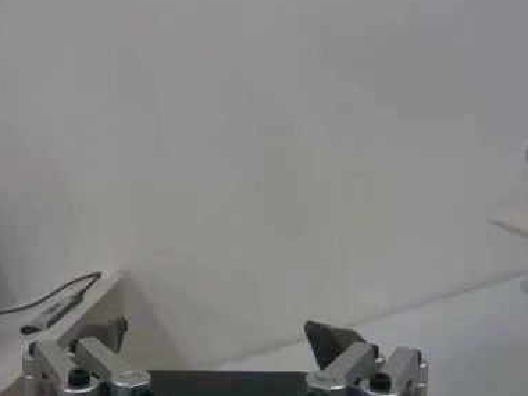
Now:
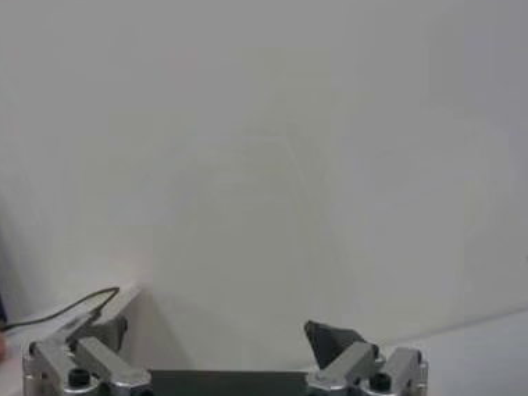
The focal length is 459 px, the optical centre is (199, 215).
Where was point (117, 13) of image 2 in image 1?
out of view
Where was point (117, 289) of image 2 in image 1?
[99, 275]
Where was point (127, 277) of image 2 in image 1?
[109, 263]
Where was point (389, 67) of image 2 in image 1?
[362, 45]
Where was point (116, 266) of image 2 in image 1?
[97, 253]
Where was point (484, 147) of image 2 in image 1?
[456, 123]
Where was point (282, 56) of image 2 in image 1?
[257, 36]
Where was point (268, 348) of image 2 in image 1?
[251, 327]
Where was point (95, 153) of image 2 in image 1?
[72, 139]
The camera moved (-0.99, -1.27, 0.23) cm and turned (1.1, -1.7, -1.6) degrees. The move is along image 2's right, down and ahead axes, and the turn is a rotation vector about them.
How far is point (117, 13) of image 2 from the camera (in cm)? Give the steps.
Same point in image 1: out of view, so can't triangulate
Depth by eye ~ 66.1 cm
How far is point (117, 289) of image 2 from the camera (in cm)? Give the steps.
Same point in image 1: (99, 275)
Lens distortion: small
Without the rotation = (99, 275) rotated by (-1.1, 1.7, 1.6) degrees = (111, 281)
Shift in y = 281 - 289 = -8 px, too small to triangulate
Depth by eye ~ 69.0 cm
